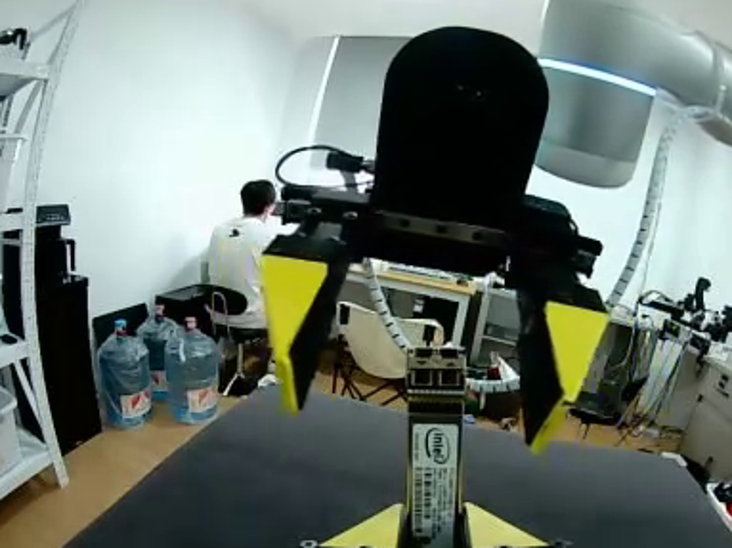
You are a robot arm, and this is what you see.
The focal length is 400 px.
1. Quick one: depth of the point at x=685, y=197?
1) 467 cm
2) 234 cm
2)
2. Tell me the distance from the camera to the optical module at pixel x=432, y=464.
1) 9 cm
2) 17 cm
1)
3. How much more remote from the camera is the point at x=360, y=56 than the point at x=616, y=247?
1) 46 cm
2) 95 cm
1)
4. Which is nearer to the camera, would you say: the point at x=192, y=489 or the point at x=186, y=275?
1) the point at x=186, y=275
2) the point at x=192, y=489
2)
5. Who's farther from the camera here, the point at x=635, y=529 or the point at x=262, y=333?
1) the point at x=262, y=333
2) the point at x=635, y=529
1)
